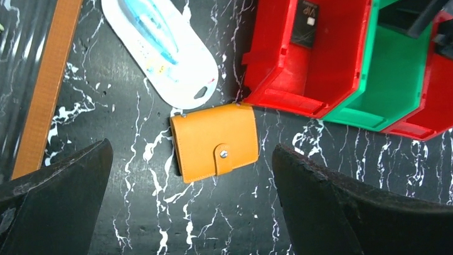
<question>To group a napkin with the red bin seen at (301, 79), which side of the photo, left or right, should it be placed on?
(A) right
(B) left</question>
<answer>A</answer>
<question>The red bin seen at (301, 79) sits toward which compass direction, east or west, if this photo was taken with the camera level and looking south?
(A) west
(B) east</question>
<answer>A</answer>
